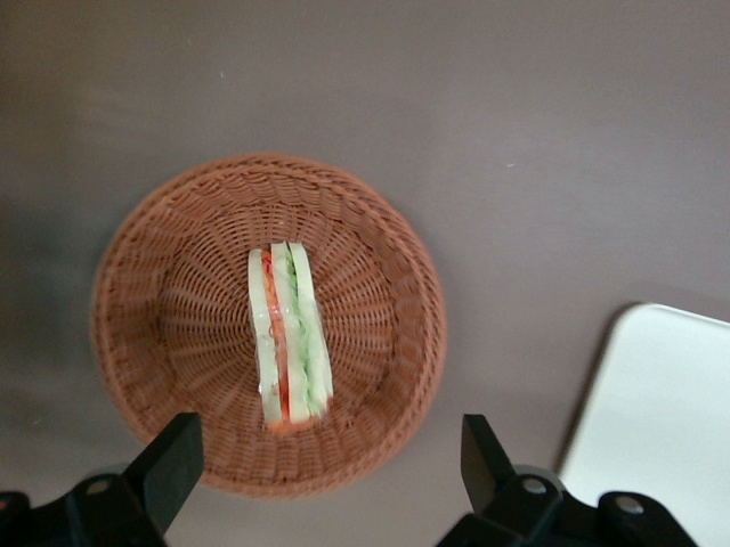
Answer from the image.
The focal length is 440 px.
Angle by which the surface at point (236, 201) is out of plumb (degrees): 43
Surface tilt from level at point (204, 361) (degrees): 3
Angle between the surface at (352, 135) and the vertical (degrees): 90
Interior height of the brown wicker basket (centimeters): 4
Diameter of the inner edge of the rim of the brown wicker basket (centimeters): 27
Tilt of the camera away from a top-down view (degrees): 8
